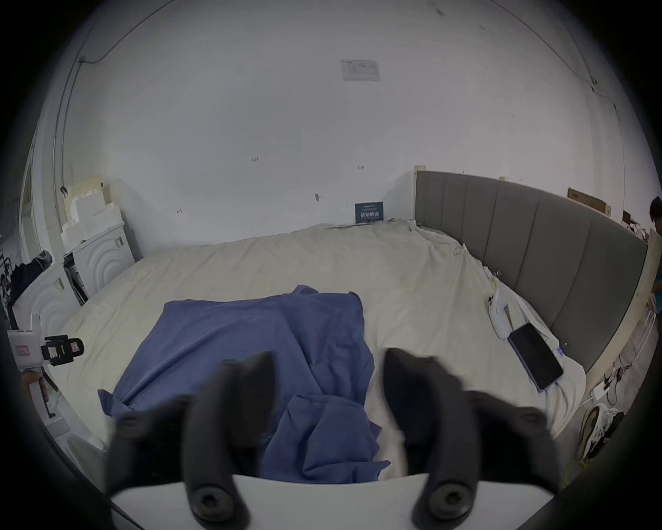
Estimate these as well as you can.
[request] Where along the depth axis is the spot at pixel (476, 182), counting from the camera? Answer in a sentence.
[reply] It's 51.3 cm away.
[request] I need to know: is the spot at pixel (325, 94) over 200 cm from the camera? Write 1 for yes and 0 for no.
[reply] 0
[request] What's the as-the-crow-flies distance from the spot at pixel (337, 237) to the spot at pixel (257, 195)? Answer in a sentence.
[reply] They're about 58.0 cm apart.
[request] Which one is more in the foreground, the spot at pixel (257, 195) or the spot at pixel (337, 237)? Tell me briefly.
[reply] The spot at pixel (337, 237), I think.
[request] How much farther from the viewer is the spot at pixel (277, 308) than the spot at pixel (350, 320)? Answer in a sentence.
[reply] I'd say 6.5 cm.
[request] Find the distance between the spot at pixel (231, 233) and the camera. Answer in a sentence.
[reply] The spot at pixel (231, 233) sits about 118.5 cm away.
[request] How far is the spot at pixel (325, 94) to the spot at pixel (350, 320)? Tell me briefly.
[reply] approx 118.2 cm
